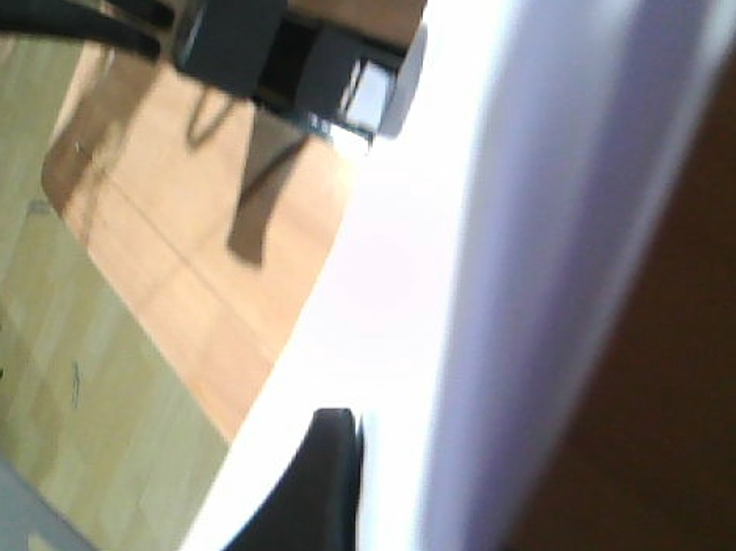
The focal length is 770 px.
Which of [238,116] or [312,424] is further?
[238,116]

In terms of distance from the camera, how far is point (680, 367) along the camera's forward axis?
179mm

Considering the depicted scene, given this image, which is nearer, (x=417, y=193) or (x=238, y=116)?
(x=417, y=193)

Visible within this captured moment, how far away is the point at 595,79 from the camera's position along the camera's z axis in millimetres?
126

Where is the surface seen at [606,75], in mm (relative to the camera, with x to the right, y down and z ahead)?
(38, -32, 124)

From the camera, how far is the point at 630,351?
0.192m

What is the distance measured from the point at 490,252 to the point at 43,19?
0.124 meters

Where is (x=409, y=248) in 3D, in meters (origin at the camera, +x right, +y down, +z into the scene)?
(0.011, -0.007, 0.211)

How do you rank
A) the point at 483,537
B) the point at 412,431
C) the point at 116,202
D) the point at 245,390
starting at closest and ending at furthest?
the point at 483,537, the point at 412,431, the point at 245,390, the point at 116,202

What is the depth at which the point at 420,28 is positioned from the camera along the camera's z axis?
23.4cm

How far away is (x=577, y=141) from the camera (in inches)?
5.13

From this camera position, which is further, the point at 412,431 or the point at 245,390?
the point at 245,390

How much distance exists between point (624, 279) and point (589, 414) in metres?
0.035

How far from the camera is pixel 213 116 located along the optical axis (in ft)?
1.065

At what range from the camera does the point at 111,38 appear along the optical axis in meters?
0.200

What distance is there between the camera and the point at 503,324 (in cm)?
14.0

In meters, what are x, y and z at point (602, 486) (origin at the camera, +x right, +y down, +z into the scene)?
(0.055, 0.050, 0.186)

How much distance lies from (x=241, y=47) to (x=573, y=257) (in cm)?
9.3

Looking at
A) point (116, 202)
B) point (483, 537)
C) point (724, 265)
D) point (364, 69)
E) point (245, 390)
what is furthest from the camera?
point (116, 202)

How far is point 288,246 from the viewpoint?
10.85 inches

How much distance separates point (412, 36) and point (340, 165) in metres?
0.047

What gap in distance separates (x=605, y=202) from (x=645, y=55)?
1.41 inches

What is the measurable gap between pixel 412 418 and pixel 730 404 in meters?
0.090
